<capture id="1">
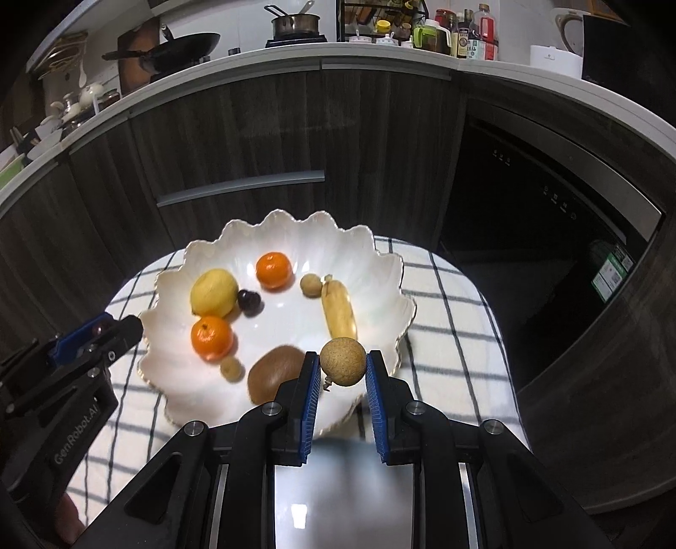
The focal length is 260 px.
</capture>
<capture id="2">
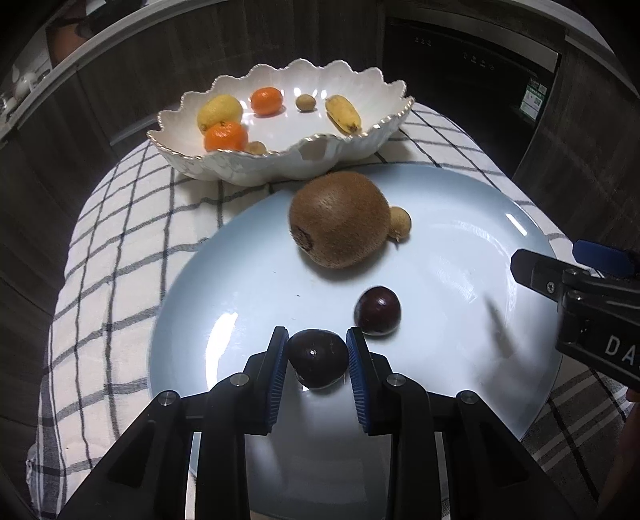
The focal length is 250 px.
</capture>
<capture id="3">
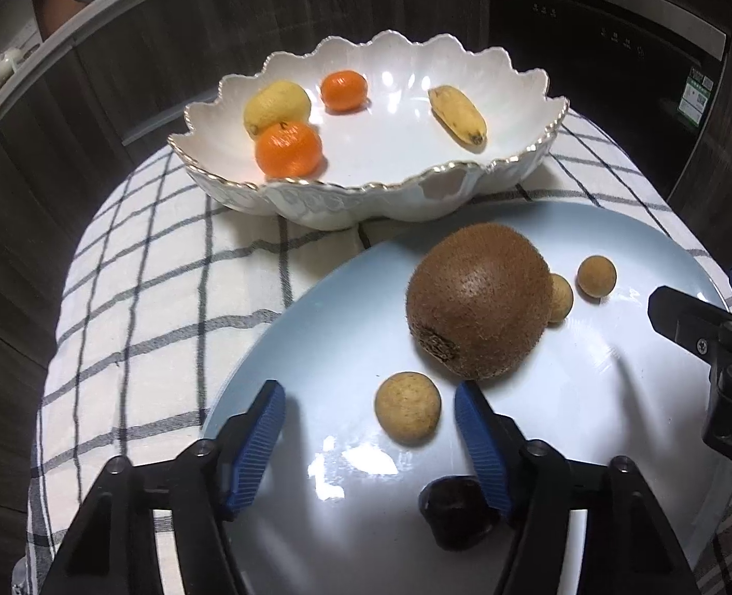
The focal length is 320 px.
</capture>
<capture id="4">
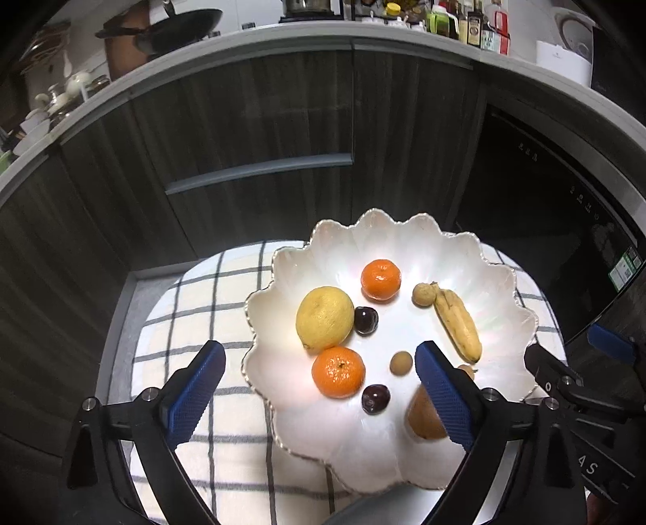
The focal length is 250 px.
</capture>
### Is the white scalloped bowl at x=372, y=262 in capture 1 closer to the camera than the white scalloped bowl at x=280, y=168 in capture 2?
No.

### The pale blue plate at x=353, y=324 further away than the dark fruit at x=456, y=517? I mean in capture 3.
Yes.

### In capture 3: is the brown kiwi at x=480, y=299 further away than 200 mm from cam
No.

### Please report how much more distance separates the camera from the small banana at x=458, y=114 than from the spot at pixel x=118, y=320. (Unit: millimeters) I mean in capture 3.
37 mm.

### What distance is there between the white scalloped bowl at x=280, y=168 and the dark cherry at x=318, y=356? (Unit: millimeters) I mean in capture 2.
128 mm.

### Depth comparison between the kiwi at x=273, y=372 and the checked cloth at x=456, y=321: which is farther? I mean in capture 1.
The checked cloth.

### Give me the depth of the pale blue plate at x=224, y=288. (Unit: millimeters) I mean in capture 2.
153 mm.

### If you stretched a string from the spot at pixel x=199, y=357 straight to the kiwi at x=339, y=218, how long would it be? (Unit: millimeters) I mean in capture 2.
114 mm.

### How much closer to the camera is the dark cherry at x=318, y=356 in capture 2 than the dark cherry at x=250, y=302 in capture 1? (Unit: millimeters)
183 mm.

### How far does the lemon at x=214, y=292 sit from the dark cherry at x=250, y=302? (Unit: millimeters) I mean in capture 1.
44 mm.

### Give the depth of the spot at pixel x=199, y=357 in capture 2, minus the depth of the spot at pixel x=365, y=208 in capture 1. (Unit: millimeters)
-694 mm.

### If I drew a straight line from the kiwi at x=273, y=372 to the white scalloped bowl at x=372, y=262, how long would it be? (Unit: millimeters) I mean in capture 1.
163 mm.

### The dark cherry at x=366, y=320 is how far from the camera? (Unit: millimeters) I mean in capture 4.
241 mm.

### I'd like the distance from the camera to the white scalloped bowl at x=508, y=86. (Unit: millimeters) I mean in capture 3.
209 mm.

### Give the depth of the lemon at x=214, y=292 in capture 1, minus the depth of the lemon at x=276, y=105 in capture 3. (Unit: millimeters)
56 mm.

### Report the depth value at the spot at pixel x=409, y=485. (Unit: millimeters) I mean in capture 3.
111 mm.

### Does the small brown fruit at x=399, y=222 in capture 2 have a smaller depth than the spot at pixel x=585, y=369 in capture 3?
No.

